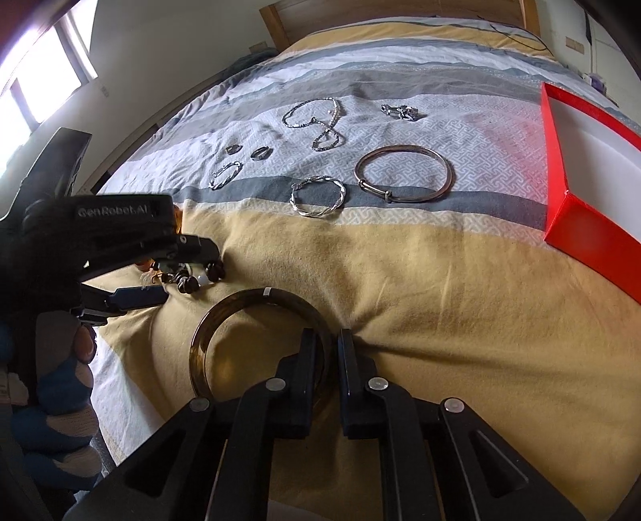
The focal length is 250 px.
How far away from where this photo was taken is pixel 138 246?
0.298ft

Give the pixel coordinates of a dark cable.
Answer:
[529,46]

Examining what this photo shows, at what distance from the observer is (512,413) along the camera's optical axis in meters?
0.06

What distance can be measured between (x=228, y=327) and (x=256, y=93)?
1.933ft

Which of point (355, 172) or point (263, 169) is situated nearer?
point (355, 172)

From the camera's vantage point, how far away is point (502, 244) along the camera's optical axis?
104 millimetres

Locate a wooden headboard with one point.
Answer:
(394,7)

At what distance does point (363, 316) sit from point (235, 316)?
0.07 m

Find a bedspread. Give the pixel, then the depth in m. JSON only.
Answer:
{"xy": [400, 271], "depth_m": 0.114}

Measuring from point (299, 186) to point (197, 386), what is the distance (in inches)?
5.72

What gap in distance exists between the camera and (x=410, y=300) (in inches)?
4.08

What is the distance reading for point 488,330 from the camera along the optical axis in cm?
8.6

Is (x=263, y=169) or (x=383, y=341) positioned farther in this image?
(x=263, y=169)

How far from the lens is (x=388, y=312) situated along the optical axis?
0.339 feet

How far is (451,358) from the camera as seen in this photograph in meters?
0.09

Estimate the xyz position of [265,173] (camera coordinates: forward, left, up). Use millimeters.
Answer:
(194, 51, 85)

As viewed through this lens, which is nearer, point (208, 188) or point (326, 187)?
point (326, 187)

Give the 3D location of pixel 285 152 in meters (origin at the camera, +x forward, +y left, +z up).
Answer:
(0.204, 0.038, 0.110)

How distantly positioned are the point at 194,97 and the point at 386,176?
190.0 cm

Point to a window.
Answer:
(40, 75)

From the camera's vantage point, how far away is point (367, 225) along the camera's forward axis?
0.448 ft
